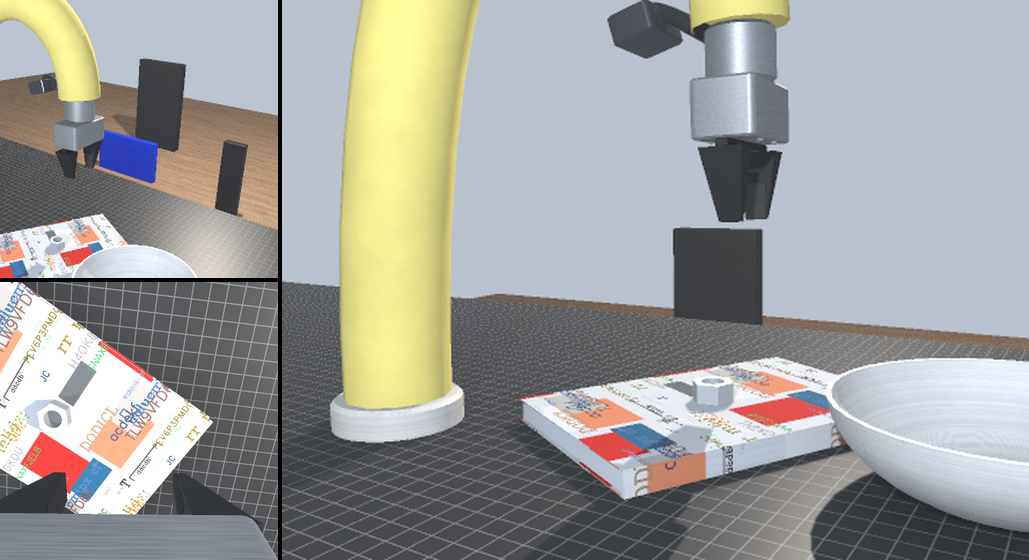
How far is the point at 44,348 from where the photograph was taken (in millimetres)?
252

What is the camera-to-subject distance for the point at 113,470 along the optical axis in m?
0.289

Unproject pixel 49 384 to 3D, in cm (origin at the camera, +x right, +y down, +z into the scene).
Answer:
(-8.0, -3.3, 26.2)

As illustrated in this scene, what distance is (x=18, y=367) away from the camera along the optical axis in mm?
258

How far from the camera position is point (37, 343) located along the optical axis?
0.251 metres

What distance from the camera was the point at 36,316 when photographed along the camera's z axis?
0.244 meters

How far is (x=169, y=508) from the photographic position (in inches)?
12.57

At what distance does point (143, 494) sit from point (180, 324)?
0.167 metres

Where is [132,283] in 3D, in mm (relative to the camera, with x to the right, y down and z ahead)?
(-5, -117, 249)

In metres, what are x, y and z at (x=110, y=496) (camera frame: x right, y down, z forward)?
(-0.029, 0.076, 0.298)

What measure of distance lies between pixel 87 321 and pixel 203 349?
107 millimetres

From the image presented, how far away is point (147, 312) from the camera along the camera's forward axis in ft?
0.841

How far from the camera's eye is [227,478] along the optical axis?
307 mm

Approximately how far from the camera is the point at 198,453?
29.8 centimetres
